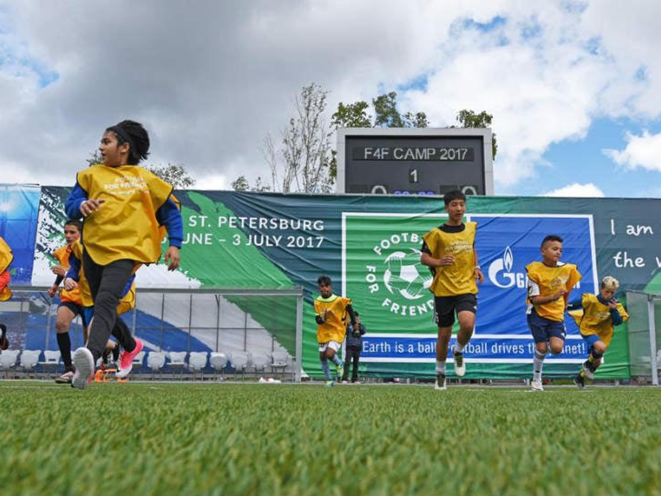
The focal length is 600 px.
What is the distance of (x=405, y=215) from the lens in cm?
1341

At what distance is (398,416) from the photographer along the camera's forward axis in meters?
2.41

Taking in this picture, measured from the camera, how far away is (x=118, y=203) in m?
4.03

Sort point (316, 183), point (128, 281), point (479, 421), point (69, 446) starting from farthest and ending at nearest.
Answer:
1. point (316, 183)
2. point (128, 281)
3. point (479, 421)
4. point (69, 446)

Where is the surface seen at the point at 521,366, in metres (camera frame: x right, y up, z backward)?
(4.08, -2.53, -12.79)

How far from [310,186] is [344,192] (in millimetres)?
12200

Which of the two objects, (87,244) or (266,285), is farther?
(266,285)

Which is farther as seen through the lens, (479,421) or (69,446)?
(479,421)

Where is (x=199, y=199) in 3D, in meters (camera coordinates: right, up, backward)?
(-2.92, 1.09, -13.42)

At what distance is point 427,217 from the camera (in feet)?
44.0

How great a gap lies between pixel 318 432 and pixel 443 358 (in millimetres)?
5452

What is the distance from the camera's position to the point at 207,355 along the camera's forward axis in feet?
45.2

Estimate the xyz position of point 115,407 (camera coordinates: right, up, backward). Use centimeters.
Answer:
(-94, -70, -263)

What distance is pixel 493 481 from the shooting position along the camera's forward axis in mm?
1049

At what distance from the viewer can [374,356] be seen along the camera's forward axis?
12.7m

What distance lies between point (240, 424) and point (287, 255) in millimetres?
11318

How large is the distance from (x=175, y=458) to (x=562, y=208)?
45.0 feet

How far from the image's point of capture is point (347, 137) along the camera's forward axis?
12.1 meters

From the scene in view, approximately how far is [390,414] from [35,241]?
12.4 metres

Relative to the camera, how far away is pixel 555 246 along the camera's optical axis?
7.95 metres

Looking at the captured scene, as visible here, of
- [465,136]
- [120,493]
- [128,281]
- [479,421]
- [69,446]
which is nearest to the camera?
[120,493]

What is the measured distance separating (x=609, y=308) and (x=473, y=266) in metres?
3.74

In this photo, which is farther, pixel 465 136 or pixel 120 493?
pixel 465 136
